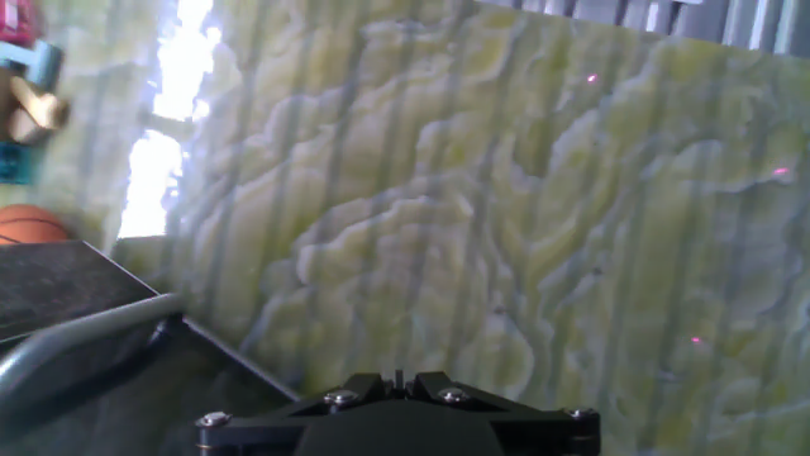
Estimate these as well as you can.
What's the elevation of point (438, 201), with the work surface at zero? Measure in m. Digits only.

0.000

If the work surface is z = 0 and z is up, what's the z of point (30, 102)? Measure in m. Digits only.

0.015

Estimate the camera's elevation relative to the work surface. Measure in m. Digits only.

0.453

